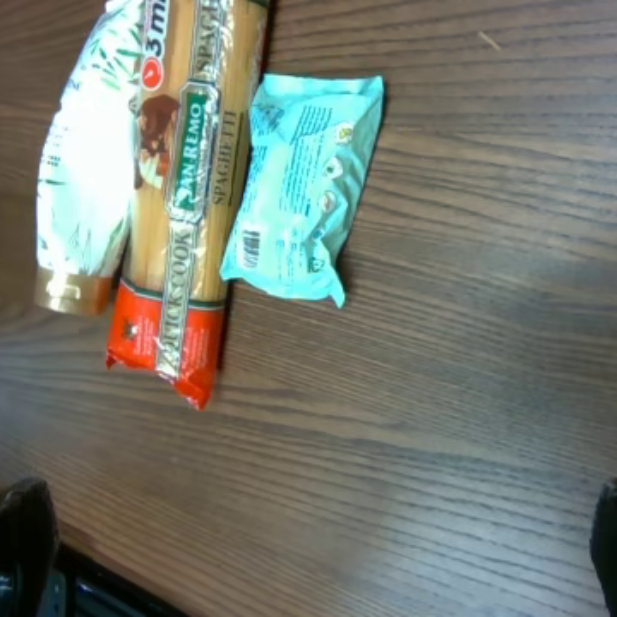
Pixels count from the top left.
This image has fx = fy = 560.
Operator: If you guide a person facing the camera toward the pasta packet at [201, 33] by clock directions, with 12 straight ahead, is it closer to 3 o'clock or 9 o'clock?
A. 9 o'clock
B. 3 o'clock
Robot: B
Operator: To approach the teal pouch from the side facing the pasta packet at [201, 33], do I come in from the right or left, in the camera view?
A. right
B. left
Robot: B
